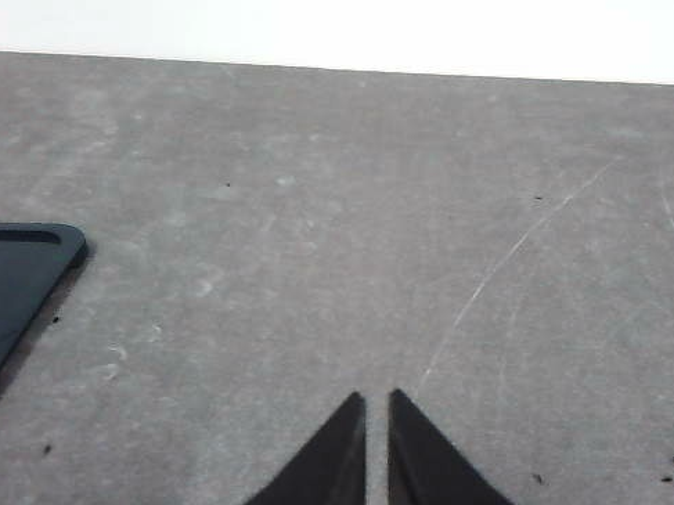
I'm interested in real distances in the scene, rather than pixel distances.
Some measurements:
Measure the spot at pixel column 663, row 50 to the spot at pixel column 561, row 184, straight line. My estimate is 11.9in.
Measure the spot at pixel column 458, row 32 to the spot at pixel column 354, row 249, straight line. My estimate is 15.2in.
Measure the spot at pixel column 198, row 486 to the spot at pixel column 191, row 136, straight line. My estimate is 13.8in.
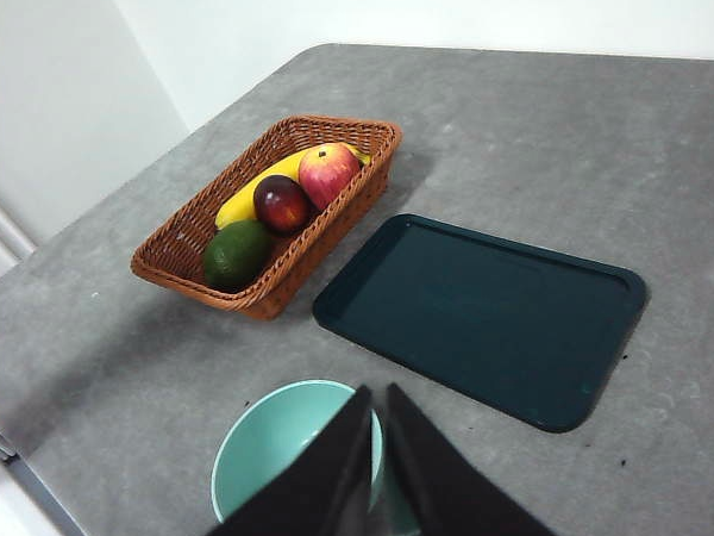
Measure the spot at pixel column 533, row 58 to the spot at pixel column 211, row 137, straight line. My estimate is 19.9in.
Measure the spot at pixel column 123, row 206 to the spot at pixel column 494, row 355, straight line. My estimate is 23.4in.
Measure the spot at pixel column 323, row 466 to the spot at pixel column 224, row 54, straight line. My estimate is 48.6in.
